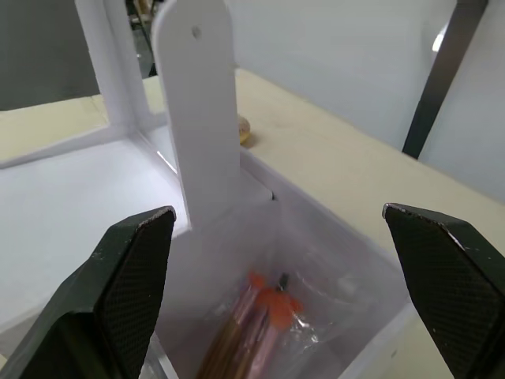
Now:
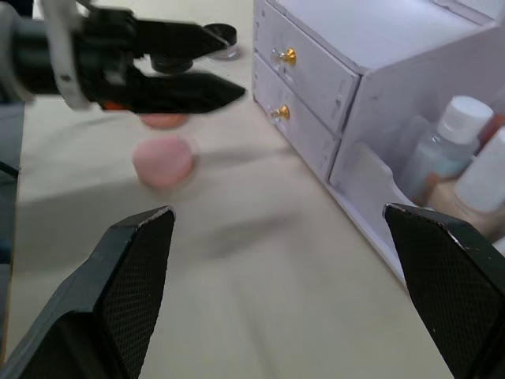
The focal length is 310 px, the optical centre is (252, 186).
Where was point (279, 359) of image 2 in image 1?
out of view
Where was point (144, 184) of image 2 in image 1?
out of view
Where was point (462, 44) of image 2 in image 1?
hidden
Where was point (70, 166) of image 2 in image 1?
out of view
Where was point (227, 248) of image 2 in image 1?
out of view
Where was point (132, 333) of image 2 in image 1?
on the gripper
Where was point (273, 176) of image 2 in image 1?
out of view
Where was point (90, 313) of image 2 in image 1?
on the gripper
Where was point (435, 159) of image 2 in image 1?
out of view
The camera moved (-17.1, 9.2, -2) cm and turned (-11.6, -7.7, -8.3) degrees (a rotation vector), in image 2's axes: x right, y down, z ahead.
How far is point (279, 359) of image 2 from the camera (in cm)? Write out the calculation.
Match in image 1: out of view, so can't triangulate
Depth by eye ≈ 18.7 cm
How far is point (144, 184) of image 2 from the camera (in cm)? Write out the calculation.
Match in image 1: out of view, so can't triangulate
Depth by eye ≈ 27.5 cm
